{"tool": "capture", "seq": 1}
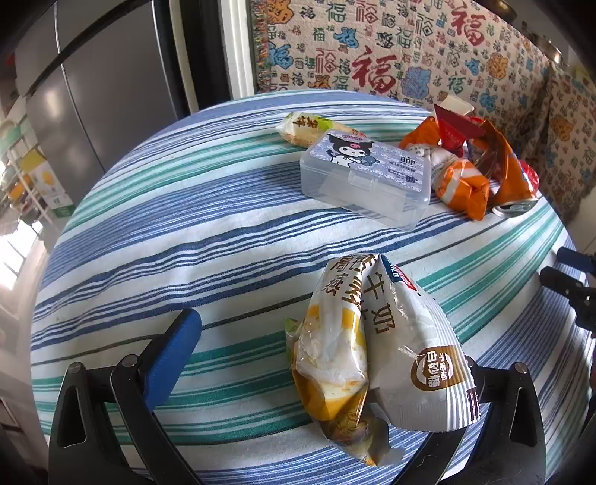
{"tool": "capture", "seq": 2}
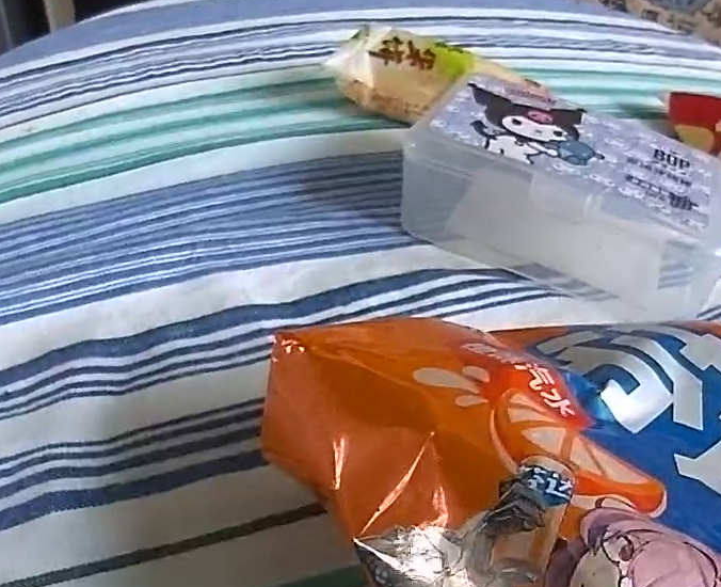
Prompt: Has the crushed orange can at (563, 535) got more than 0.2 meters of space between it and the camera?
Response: No.

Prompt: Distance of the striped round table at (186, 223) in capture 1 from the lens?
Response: About 0.143 meters.

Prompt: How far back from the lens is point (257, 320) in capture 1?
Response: About 0.106 meters.

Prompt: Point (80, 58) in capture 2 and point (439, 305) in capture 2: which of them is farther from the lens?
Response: Point (80, 58) in capture 2.

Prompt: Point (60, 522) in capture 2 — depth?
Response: About 0.109 meters.

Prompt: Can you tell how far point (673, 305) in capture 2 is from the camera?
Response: About 0.155 meters.

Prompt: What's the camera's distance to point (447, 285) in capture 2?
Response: About 0.163 meters.

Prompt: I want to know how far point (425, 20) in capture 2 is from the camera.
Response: About 0.316 meters.

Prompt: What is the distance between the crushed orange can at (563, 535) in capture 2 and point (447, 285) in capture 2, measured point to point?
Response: About 0.099 meters.

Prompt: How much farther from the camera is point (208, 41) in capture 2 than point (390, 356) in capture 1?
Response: 0.220 meters.

